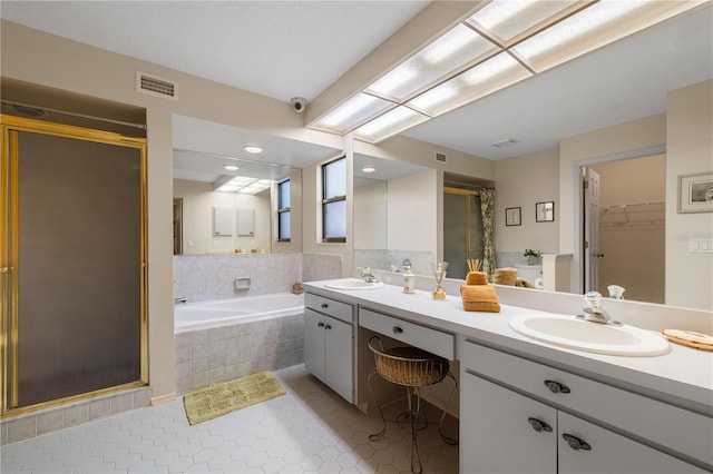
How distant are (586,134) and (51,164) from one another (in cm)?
320

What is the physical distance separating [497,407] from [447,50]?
1853 millimetres

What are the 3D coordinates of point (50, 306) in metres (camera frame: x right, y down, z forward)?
(-2.03, 0.46, 1.96)

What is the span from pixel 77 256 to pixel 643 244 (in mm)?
3245

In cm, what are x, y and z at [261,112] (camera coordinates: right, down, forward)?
(-83, -109, 258)

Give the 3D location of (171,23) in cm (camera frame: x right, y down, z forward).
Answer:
(-112, -129, 178)

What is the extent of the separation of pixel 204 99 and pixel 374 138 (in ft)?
4.68

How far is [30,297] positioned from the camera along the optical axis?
190cm

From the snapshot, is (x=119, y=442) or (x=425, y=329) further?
(x=119, y=442)

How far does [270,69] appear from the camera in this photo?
7.31 feet

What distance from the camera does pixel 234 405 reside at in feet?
7.01

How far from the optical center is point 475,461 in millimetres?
1242

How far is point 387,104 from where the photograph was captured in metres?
2.29

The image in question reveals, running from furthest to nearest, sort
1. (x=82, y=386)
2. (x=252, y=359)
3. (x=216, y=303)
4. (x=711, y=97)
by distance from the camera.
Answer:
(x=216, y=303)
(x=252, y=359)
(x=82, y=386)
(x=711, y=97)

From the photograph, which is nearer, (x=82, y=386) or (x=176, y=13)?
(x=176, y=13)

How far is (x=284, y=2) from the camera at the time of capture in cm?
162

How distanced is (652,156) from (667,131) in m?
0.10

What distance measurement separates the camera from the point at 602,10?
4.24 ft

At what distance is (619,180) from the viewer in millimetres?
1304

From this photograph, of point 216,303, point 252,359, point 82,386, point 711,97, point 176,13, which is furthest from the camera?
point 216,303

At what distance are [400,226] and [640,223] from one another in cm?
144

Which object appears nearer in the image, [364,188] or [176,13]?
[176,13]

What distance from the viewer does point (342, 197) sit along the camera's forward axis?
302 centimetres
